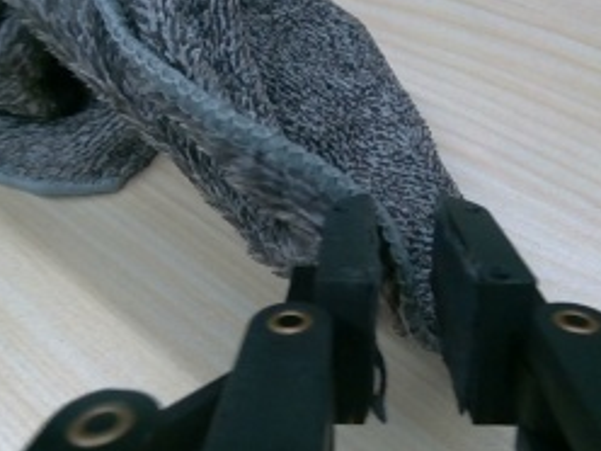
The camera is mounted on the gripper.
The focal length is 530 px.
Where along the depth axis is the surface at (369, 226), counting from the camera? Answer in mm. 89 millimetres.
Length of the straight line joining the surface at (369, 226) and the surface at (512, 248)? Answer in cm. 2.4 centimetres.
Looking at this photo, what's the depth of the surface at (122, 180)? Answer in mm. 198 millimetres.
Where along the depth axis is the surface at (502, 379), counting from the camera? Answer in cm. 7.5 centimetres.
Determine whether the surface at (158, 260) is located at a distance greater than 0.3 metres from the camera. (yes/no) No.
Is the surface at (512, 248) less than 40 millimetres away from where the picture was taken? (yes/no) No.
